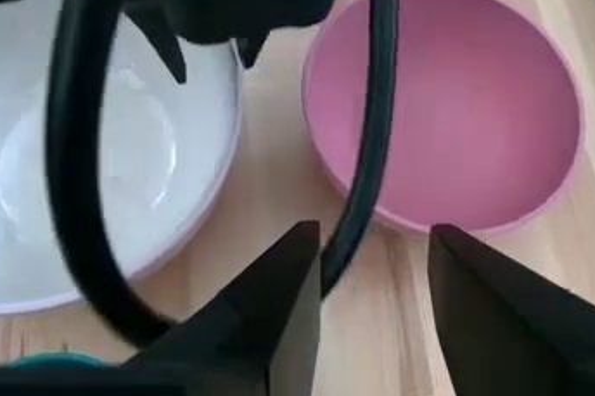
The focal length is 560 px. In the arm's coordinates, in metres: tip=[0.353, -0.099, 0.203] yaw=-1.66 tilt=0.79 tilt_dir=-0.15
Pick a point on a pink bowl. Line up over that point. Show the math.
Pink bowl: pixel (444, 103)
Where the gripper would land: (316, 358)
Gap right in the picture ≈ 0.081 m
Gap up in the picture ≈ 0.156 m
Picture right, in the arm's axes = (cos(yaw), sin(yaw)) = (cos(-1.66), sin(-1.66)) = (-0.089, -0.996)
Picture up, in the arm's axes = (-sin(yaw), cos(yaw)) = (0.996, -0.089)
Move = gap right * picture right + gap up * picture up = 0.081 * (-0.089, -0.996) + 0.156 * (0.996, -0.089) = (0.148, -0.095) m
Target = tip + move = (0.353, -0.099) + (0.148, -0.095) = (0.501, -0.194) m
Length of the move = sqrt(0.148^2 + (-0.095)^2) = 0.176 m
Lined up before moving (within 0.02 m)? 0.176 >= 0.02, so no
